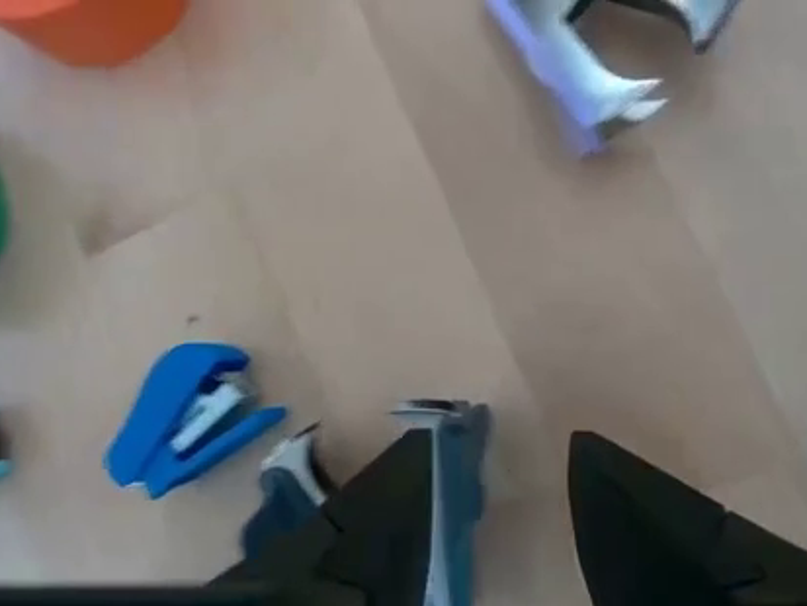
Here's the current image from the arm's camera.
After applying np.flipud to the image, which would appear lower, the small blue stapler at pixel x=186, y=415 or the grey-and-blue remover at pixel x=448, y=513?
The small blue stapler.
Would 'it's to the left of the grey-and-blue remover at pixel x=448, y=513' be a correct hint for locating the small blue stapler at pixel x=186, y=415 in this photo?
Yes.
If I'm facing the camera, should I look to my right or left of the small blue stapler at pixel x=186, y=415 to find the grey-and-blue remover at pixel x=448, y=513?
Left.
